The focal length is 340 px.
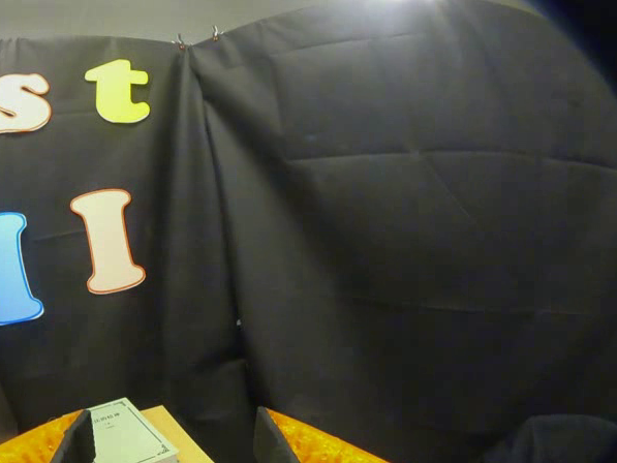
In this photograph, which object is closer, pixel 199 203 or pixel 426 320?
pixel 426 320

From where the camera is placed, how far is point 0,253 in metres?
0.500

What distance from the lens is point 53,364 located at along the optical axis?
0.571m

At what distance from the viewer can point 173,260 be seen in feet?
2.803

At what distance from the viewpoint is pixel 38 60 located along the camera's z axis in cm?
62.0

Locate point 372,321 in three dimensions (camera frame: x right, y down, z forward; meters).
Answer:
(0.159, 0.222, 0.736)

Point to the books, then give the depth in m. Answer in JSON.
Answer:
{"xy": [127, 454], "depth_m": 0.403}

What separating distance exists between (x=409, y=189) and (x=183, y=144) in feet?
2.061

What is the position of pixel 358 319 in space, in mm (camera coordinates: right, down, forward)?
(126, 222, 750)

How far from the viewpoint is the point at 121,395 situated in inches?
28.20

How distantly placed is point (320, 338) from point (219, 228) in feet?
1.434

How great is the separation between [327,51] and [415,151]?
1.273ft

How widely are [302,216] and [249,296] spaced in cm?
27.2

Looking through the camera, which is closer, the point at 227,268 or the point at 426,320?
the point at 426,320

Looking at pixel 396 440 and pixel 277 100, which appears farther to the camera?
pixel 277 100

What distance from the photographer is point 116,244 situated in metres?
0.755

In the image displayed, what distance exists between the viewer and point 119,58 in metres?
0.833

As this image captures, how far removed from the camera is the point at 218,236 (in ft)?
2.977
